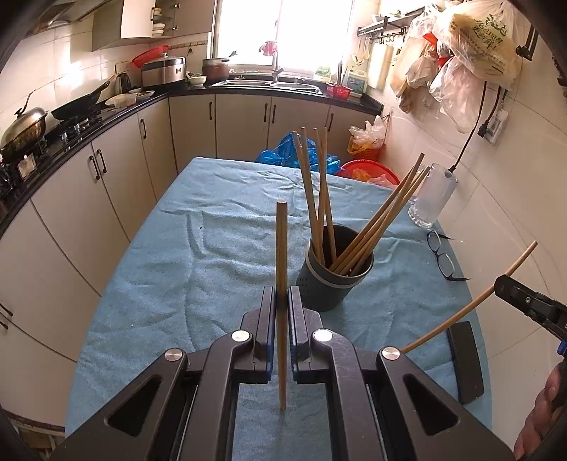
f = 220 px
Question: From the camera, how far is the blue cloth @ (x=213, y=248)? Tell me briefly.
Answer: Seen from the camera, the blue cloth @ (x=213, y=248) lies at a depth of 34.8 centimeters.

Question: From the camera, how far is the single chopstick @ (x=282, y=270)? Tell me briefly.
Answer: Seen from the camera, the single chopstick @ (x=282, y=270) lies at a depth of 11.3 centimeters.

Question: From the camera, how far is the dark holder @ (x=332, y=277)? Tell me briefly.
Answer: Seen from the camera, the dark holder @ (x=332, y=277) lies at a depth of 23.0 centimeters.

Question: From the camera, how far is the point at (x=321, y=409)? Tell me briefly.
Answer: Seen from the camera, the point at (x=321, y=409) lies at a depth of 20.0 centimeters.

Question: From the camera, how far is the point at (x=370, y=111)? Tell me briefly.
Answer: Seen from the camera, the point at (x=370, y=111) lies at a depth of 114.8 centimeters.

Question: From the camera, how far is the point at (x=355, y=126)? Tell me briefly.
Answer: Seen from the camera, the point at (x=355, y=126) lies at a depth of 123.9 centimeters.

